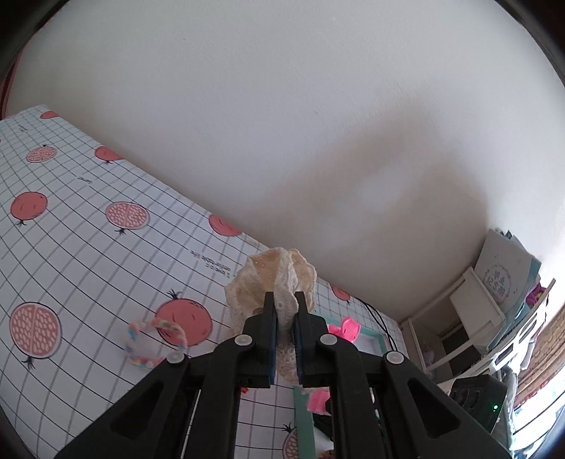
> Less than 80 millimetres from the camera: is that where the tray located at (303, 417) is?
No.
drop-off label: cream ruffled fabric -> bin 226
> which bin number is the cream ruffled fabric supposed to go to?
It should go to bin 226.
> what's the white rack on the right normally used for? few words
Holding and organizing items
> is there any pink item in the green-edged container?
Yes, there are pink items in it.
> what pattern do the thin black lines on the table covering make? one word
Grid
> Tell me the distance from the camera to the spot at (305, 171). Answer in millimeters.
398
